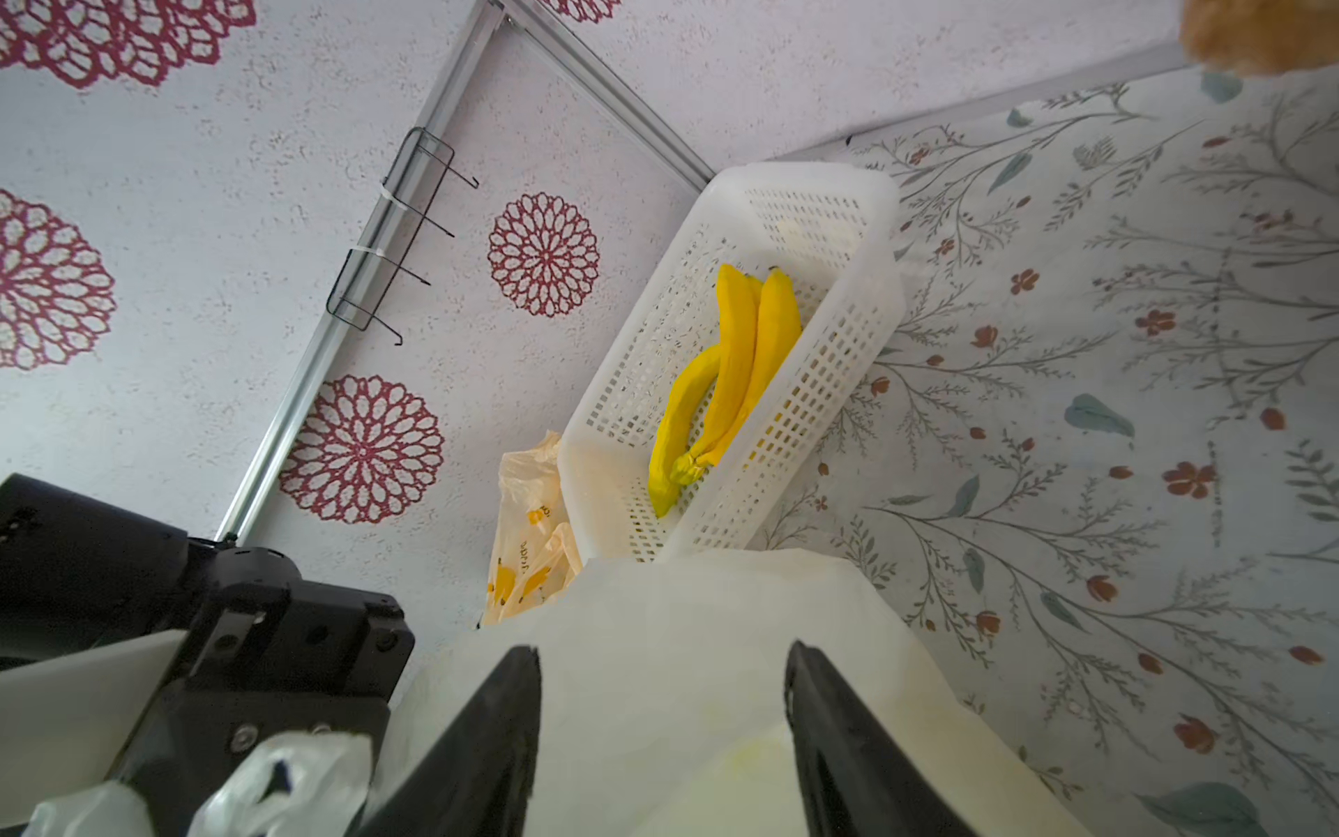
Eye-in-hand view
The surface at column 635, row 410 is 46 mm above the table.
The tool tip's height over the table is 241 mm.
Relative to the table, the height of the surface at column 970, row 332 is 0 mm.
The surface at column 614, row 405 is 72 mm above the table.
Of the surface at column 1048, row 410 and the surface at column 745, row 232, the surface at column 745, row 232 is higher.
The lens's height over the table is 310 mm.
